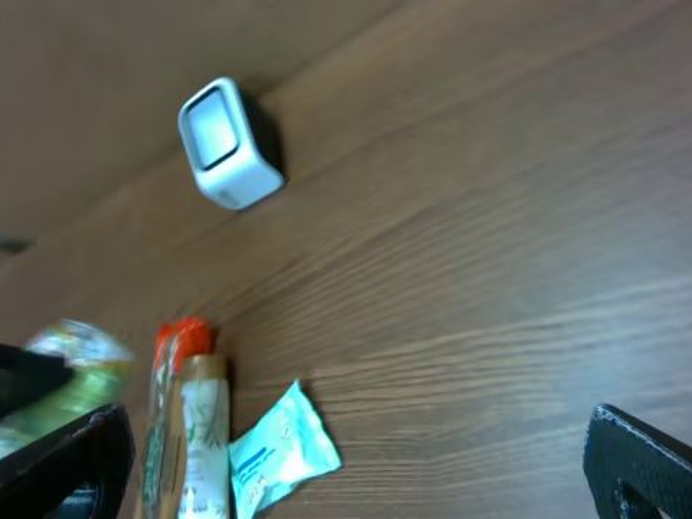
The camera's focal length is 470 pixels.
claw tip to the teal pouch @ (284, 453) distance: 352 millimeters
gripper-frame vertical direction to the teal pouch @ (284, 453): down
